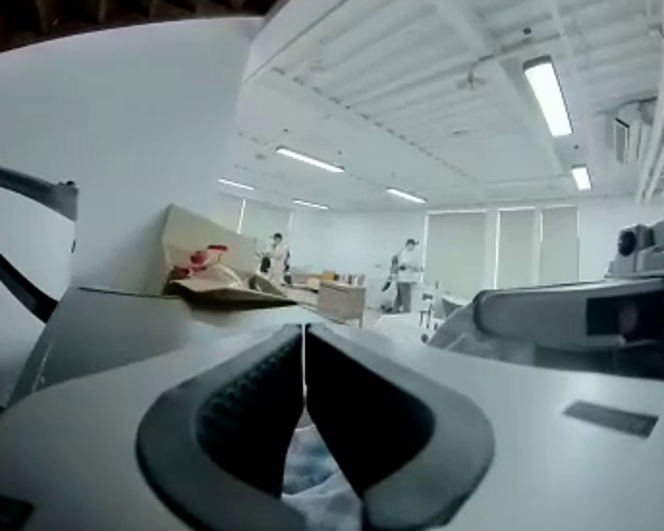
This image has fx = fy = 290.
Depth order question: does the spot at pixel [495, 201] come after the spot at pixel [437, 168] going away from the camera? -> Yes.
Need depth of the spot at pixel [182, 319] from the camera. Answer in meters. -> 0.52 m.
How far does the spot at pixel [435, 159] lie from the point of view of this shot, in meters? -> 3.98 m.
I want to know how far the spot at pixel [97, 323] is from the camera. Answer in meters. -> 0.38 m.
How far back from the lens is the spot at pixel [388, 236], in meters? -> 5.91 m.
In this picture, how far from the camera is the spot at pixel [346, 124], in meters? -> 2.96 m.
How long would a straight line from the spot at pixel [346, 124] to the spot at pixel [388, 236] be, in meters? -> 3.25 m.
Between the spot at pixel [182, 319] and the spot at pixel [435, 159], what's the distance, in meters? -> 4.23 m.
